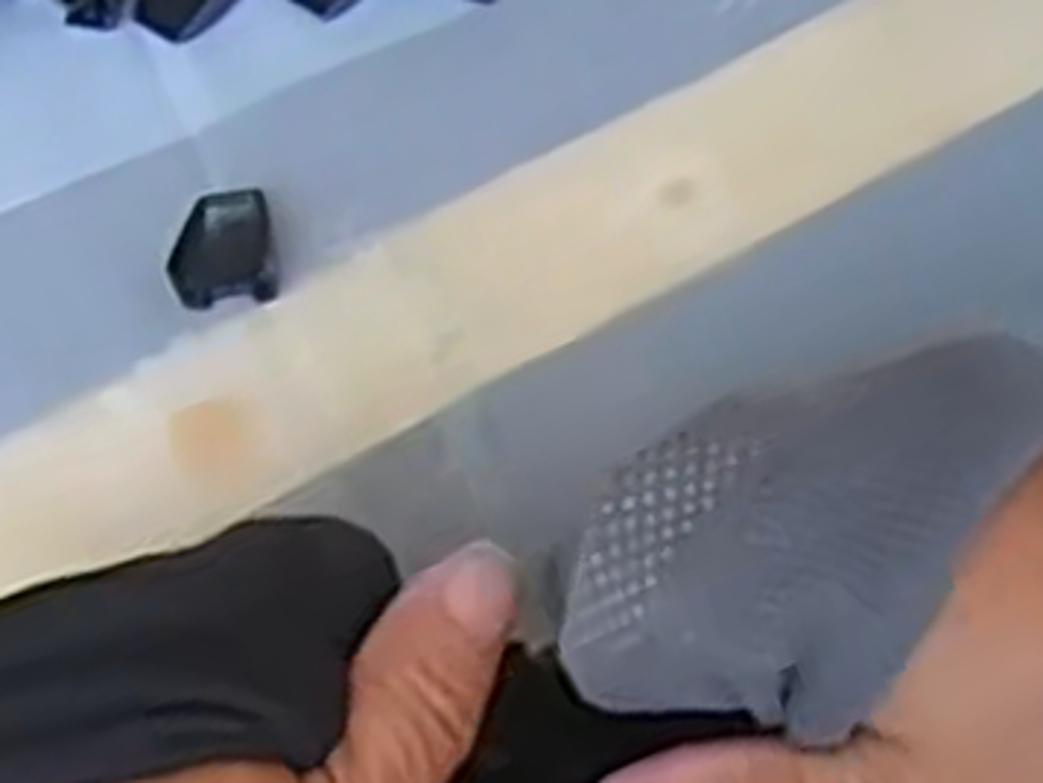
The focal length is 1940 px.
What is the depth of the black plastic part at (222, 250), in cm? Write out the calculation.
Opposite edges: (210, 193), (210, 309)
True span ≈ 2.2 cm
Span in the image = 309 - 193 = 116 px
Distance from the camera = focal length × true span / span in the image = 1940 × 2.2 / 116 = 36.8 cm
